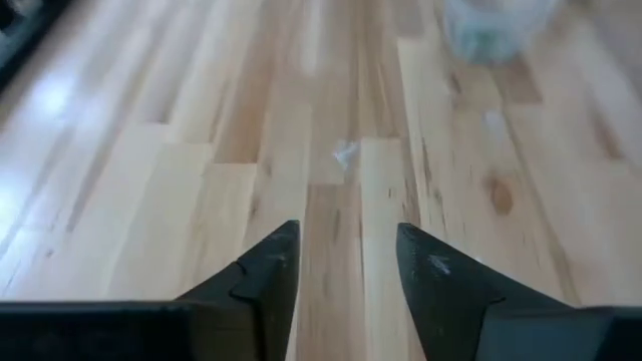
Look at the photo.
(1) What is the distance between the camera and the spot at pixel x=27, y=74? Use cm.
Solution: 34.6 centimetres.
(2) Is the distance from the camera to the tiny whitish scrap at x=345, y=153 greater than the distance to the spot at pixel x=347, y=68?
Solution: No.
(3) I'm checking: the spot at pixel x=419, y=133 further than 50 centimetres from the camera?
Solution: No.
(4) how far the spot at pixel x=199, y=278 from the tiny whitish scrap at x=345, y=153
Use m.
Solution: 0.151 metres.
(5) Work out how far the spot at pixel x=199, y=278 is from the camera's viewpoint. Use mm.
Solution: 226 millimetres.
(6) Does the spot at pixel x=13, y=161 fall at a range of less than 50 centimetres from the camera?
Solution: Yes.
